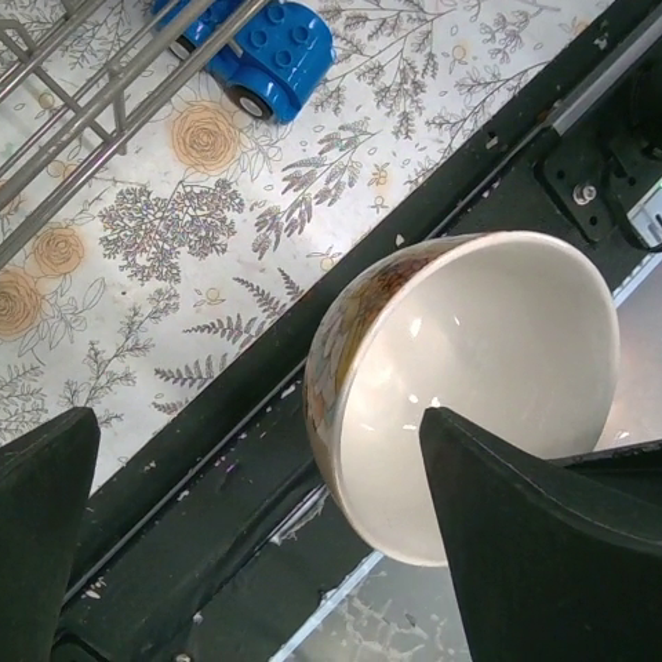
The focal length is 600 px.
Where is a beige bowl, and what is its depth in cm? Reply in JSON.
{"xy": [469, 327], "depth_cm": 22.5}
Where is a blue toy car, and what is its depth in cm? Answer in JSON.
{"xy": [271, 65], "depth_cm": 31.1}
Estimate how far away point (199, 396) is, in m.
0.359
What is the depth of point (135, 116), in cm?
30.1
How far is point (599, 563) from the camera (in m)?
0.071
